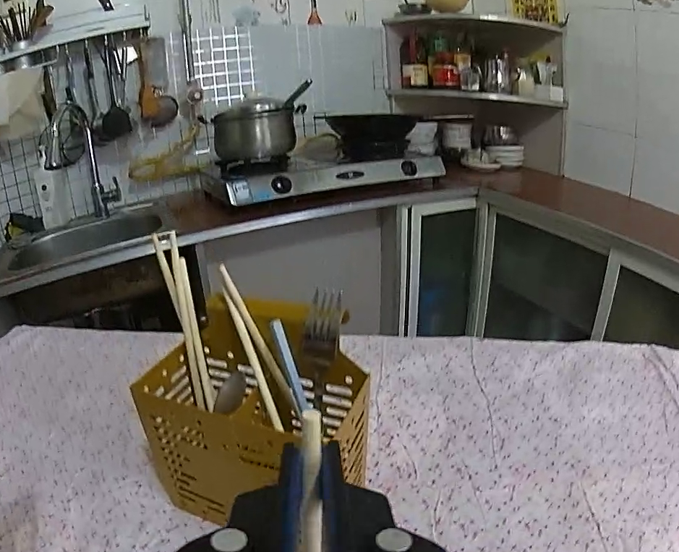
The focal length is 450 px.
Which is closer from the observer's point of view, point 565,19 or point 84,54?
point 84,54

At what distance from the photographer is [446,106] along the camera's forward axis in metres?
1.827

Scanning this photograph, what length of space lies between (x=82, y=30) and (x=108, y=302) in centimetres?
90.6

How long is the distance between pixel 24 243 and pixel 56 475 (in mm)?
1044

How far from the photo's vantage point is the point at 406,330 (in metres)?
1.478

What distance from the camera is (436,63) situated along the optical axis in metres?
1.659

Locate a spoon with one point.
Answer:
[230, 392]

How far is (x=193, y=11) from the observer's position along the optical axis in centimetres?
132.4

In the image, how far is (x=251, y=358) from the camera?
0.303m

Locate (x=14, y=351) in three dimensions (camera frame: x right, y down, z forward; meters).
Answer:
(-0.495, 0.099, 0.543)

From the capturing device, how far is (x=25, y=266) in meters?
0.945

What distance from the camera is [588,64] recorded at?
142.0cm

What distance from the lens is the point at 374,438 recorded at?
405 millimetres

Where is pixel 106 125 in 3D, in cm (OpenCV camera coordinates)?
(-70.5, -49.2, 119.6)

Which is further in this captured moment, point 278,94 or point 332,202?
point 278,94

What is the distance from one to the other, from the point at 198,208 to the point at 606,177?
1.491 m

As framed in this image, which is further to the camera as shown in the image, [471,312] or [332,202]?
[471,312]

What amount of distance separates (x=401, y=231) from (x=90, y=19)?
126.3 cm
